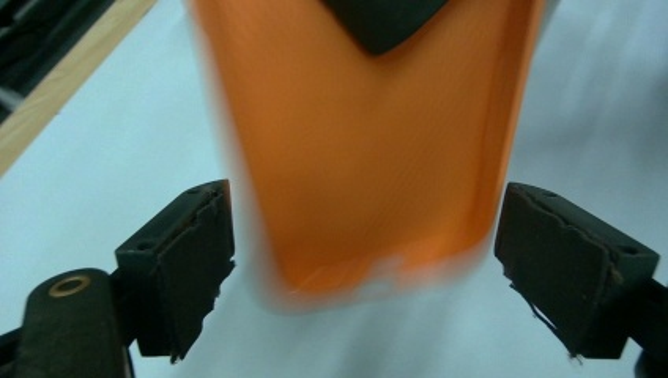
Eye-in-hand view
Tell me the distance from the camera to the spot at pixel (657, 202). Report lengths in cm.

18.8 cm

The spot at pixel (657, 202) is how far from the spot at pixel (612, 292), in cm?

18.5 cm

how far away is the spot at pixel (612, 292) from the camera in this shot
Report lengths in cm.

5.8 cm

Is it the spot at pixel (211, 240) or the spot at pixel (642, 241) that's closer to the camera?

the spot at pixel (211, 240)

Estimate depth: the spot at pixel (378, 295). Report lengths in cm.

20.0 cm

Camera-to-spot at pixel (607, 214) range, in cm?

19.0 cm

